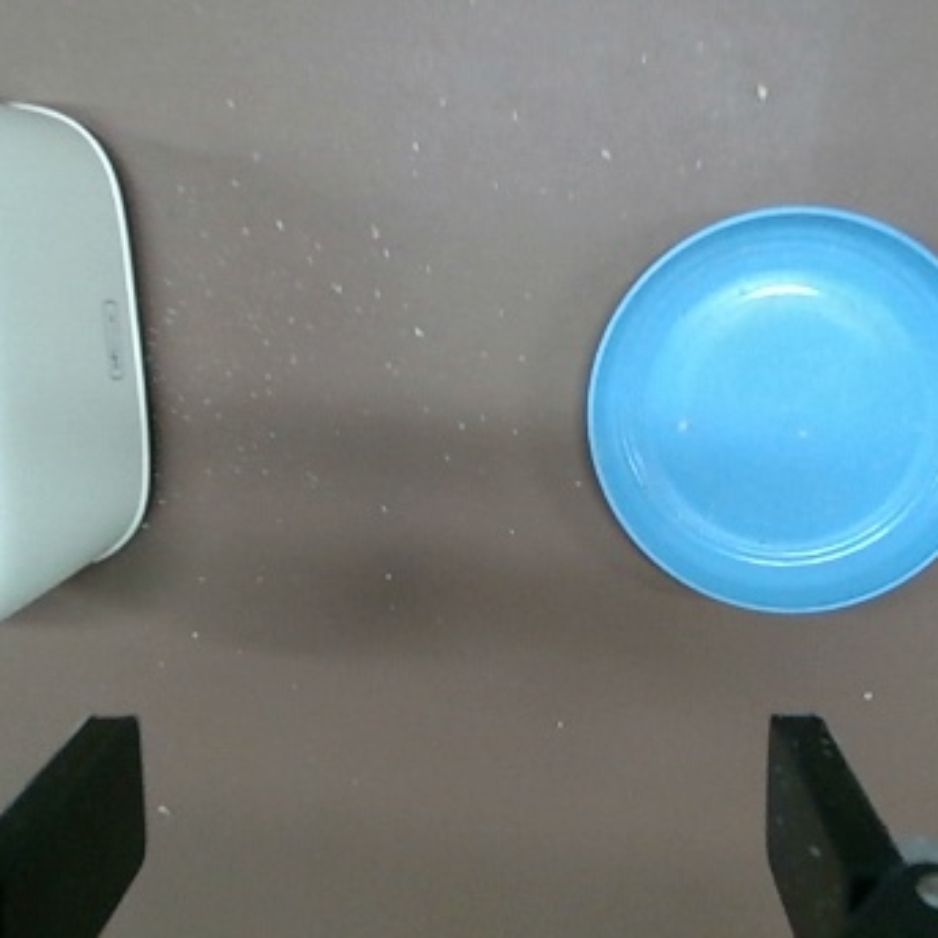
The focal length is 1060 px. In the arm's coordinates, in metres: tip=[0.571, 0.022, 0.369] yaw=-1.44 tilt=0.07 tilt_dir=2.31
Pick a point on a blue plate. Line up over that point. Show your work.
Blue plate: pixel (799, 373)
Spot straight below the gripper: (546, 367)
Gap right in the picture: about 0.125 m
Gap up in the picture: about -0.002 m
Picture right, in the arm's axes = (cos(yaw), sin(yaw)) = (cos(-1.44), sin(-1.44)) = (0.130, -0.991)
Picture up, in the arm's axes = (-sin(yaw), cos(yaw)) = (0.991, 0.130)
Move = gap right * picture right + gap up * picture up = 0.125 * (0.130, -0.991) + (-0.002) * (0.991, 0.130) = (0.014, -0.124) m
Target = tip + move = (0.571, 0.022) + (0.014, -0.124) = (0.585, -0.102) m
Distance to move = sqrt(0.014^2 + (-0.124)^2) = 0.125 m
Lined up already (within 0.02 m)? 0.125 >= 0.02, so no
